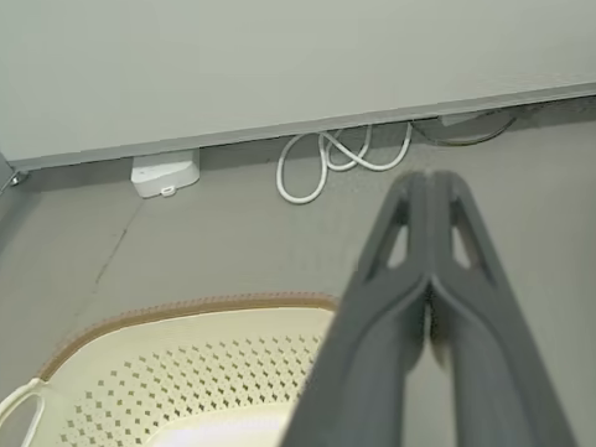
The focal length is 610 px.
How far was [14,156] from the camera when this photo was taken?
0.975 m

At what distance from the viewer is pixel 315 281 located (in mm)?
744

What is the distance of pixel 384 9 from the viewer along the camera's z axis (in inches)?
27.17

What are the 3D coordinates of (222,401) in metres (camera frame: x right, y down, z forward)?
(-0.069, 0.169, 0.629)

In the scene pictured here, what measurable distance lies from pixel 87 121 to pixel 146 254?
8.03 inches

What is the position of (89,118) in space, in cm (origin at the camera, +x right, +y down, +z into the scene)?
(-27.9, -14.7, 89.4)

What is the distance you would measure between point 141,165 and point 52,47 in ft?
0.688

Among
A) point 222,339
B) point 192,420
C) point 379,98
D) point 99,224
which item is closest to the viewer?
point 222,339

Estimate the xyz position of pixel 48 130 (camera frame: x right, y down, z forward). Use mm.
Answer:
(-341, -133, 925)

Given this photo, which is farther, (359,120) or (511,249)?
(359,120)

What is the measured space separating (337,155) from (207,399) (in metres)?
0.395

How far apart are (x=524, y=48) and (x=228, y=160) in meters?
0.479

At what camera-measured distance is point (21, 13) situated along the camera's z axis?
0.787 metres

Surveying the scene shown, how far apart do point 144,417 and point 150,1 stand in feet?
1.501

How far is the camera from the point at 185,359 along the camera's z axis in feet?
1.961

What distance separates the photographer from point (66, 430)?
577mm

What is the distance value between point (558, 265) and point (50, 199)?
770mm

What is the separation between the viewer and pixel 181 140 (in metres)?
0.898

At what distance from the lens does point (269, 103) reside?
0.824 metres

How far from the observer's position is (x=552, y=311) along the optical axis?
61.0 centimetres

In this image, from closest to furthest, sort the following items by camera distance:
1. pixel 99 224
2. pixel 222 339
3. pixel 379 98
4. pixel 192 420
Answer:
pixel 222 339
pixel 192 420
pixel 379 98
pixel 99 224

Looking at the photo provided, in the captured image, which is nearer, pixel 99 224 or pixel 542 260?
pixel 542 260

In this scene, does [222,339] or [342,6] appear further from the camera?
[342,6]
